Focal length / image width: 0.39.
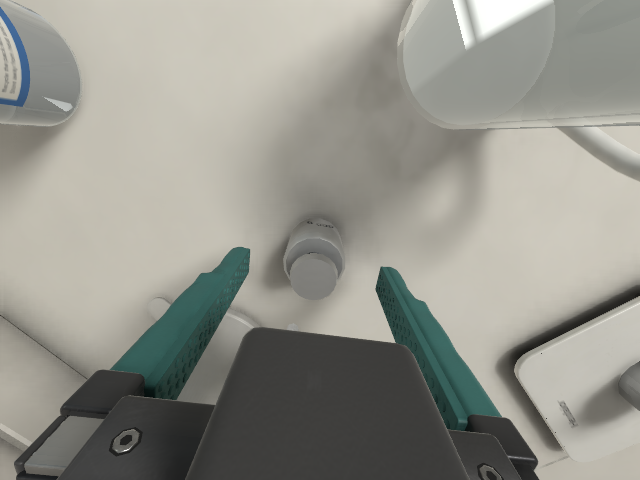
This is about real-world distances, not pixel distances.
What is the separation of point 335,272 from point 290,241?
42mm

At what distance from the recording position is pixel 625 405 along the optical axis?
9.77 inches

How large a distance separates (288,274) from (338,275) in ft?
0.11

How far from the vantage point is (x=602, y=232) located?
0.689 ft

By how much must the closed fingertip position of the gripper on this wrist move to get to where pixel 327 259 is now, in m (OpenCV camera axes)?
(0.008, -0.007, -0.015)

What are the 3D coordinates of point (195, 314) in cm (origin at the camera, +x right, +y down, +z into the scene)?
(-4.6, 2.7, 9.8)

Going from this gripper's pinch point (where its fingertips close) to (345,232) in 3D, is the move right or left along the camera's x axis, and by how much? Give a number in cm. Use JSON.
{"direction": "right", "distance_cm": 2.4}

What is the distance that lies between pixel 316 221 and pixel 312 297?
0.202 ft

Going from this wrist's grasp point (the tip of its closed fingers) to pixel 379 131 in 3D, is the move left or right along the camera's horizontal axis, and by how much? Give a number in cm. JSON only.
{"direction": "right", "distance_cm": 4.5}

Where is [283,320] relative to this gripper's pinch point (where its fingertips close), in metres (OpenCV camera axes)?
(-0.029, 0.054, 0.071)

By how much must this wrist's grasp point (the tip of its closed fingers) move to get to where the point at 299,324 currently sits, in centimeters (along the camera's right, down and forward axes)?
(-1.5, 5.8, 7.2)

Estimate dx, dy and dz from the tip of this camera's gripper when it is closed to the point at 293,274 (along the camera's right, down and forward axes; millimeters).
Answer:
(-12, 1, -16)

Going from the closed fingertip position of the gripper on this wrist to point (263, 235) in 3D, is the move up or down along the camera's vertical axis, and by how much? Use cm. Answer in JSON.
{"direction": "up", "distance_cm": 2.2}

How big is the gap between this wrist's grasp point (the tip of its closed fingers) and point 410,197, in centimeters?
9.4

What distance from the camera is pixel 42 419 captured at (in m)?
0.22

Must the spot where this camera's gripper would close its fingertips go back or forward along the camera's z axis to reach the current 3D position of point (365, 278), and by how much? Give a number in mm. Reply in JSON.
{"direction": "forward", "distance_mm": 56}

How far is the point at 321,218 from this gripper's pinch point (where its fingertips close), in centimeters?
5.3

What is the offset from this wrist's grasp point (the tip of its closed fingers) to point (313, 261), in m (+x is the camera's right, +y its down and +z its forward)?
(0.000, -0.006, -0.019)

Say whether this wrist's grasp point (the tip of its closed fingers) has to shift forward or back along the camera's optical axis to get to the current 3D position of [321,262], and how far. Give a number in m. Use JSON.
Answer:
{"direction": "back", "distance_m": 0.018}

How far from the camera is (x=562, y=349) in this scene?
22.6 cm
